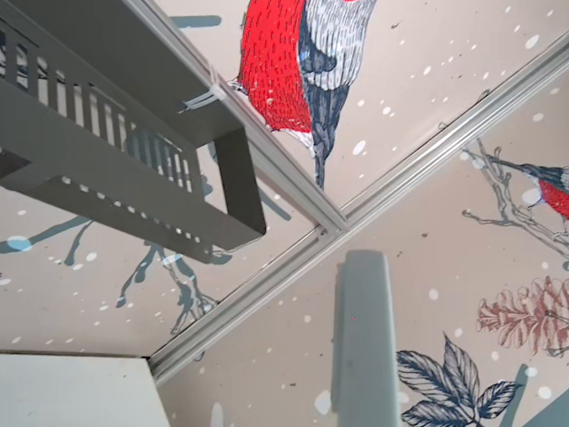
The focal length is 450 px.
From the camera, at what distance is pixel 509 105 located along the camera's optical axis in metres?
0.761

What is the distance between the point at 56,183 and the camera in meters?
0.287

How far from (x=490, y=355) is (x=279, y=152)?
1.434ft

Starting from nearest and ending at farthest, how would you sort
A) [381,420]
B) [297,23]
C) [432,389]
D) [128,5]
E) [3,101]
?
[381,420] < [3,101] < [128,5] < [297,23] < [432,389]

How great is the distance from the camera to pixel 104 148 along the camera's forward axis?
255mm

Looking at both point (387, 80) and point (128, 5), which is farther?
point (387, 80)

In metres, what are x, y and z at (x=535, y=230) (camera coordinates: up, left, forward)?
(-0.025, -0.411, 0.685)

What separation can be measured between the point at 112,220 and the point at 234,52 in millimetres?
229

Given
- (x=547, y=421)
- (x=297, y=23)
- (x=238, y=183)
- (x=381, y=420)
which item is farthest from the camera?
(x=547, y=421)

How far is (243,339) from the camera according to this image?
865 millimetres

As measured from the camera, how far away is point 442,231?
757 mm

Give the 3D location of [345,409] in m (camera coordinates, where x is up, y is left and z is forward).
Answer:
(-0.033, -0.011, 0.081)

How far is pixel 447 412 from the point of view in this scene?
2.199 ft

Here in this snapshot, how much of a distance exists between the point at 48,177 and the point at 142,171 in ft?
0.150

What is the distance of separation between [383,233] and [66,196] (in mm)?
599

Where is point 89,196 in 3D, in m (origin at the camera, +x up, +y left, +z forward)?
(0.010, 0.118, 0.308)

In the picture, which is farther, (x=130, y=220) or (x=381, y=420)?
(x=130, y=220)

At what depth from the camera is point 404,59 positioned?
1.972 ft

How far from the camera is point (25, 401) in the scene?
2.024 ft

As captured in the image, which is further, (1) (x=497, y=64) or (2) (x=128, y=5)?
(1) (x=497, y=64)

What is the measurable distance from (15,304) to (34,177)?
1.374 feet

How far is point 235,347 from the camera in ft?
2.841

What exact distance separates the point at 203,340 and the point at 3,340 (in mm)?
324
